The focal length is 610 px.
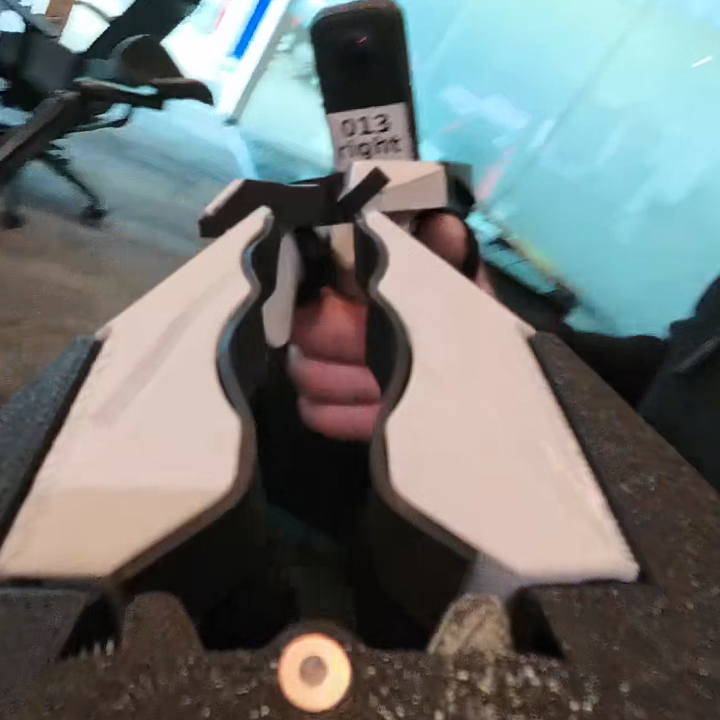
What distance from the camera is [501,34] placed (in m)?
3.228

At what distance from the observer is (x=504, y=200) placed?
3242 millimetres

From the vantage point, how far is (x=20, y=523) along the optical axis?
2.69 inches

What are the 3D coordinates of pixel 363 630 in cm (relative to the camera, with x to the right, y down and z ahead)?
(0.0, 15.3, 38.3)

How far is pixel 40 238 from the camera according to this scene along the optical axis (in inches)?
81.98

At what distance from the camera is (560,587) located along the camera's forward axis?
0.067m

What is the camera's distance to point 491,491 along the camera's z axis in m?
0.075

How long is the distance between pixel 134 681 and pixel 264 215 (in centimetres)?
8.9

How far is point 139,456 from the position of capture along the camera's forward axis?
0.249 ft

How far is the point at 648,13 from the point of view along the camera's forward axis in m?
2.760

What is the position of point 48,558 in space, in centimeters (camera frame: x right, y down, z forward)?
(-3.3, 2.0, 6.6)

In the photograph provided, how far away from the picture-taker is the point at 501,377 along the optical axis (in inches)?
3.50

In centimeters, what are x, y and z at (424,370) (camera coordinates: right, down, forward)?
(0.9, 0.1, 9.0)
